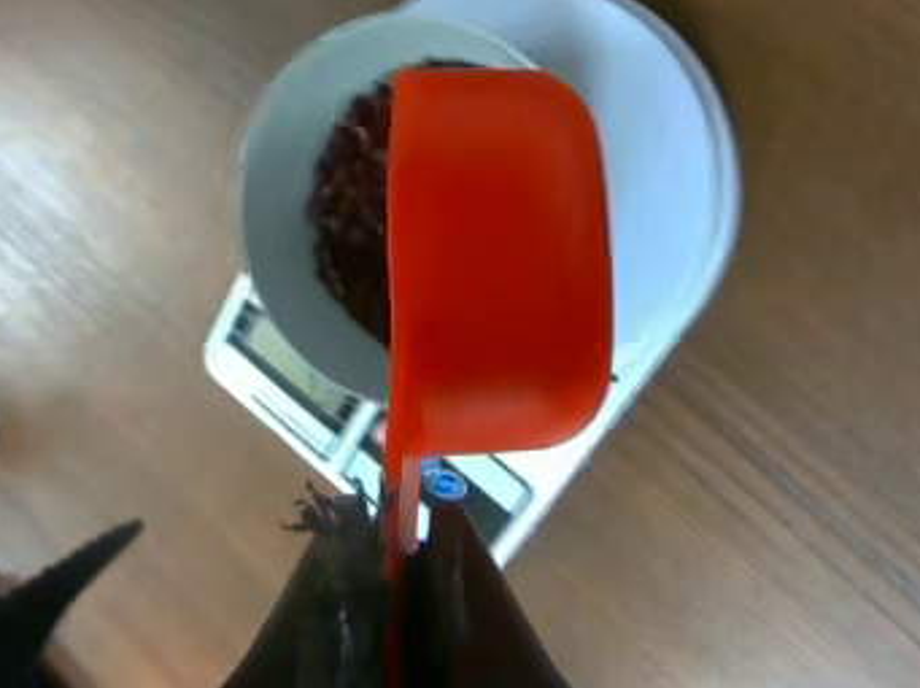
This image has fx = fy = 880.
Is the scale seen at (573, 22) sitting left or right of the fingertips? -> It's right for the scale seen at (573, 22).
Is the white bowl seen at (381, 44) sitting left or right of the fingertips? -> It's left for the white bowl seen at (381, 44).
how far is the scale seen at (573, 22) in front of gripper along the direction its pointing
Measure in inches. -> 8.5 inches along the approach axis.
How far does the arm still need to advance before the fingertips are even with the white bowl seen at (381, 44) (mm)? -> About 207 millimeters along the axis.
